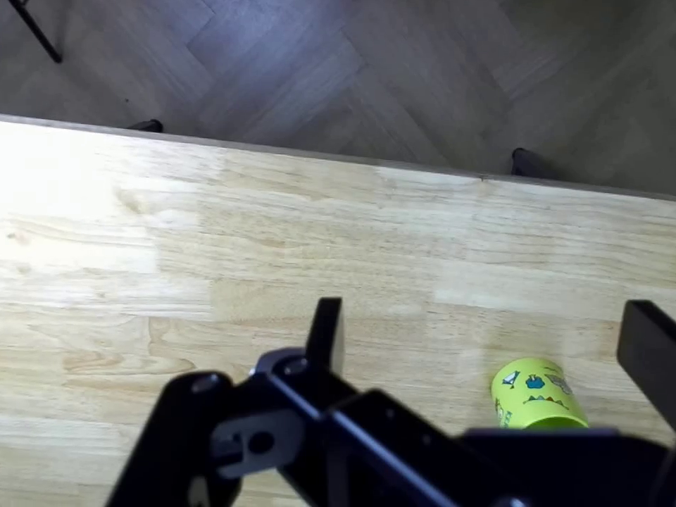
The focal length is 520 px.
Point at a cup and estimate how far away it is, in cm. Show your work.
Location: (534, 398)
Edges: (491, 393), (572, 393)
Size in the image = 572 - 491 = 81 px
True size ≈ 8.5 cm
Distance from the camera = focal length * true size / size in the image = 520 * 8.5 / 81 = 54.6 cm
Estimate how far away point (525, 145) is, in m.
1.42
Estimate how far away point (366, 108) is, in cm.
138.3
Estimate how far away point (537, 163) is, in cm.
137.1
